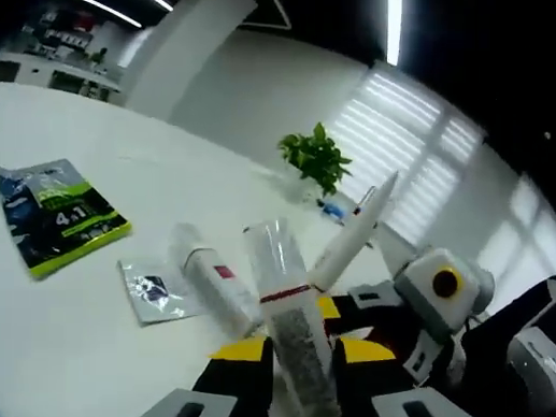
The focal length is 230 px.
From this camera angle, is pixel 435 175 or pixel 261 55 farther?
pixel 261 55

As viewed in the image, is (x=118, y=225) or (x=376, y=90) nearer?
(x=118, y=225)

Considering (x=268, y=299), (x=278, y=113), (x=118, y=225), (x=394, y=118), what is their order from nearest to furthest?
1. (x=268, y=299)
2. (x=118, y=225)
3. (x=394, y=118)
4. (x=278, y=113)

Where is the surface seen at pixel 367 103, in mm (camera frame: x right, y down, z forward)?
(1037, -1303, 2410)

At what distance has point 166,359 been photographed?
105mm

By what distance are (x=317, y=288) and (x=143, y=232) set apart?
0.199m

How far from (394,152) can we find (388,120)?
0.398 meters

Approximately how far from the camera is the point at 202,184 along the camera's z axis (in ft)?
1.498

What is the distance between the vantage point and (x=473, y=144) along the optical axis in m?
1.903

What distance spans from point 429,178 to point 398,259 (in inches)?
38.93

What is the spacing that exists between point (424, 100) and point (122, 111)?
2.936 meters

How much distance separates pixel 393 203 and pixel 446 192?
0.678m

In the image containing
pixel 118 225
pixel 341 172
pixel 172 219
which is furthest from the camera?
pixel 341 172

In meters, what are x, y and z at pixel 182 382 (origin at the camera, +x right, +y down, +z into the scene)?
(-0.060, 0.099, 0.097)

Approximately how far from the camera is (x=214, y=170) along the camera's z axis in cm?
63.5

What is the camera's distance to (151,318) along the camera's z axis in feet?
0.411

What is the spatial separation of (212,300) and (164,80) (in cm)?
280.0

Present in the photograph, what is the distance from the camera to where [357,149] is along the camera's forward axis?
244.9 centimetres

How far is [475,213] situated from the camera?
6.151ft

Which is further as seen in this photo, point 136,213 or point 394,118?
point 394,118

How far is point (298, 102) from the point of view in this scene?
2.694m

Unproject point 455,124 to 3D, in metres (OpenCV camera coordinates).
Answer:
(2.078, -1.107, 1.998)

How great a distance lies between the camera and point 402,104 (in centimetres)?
225.5
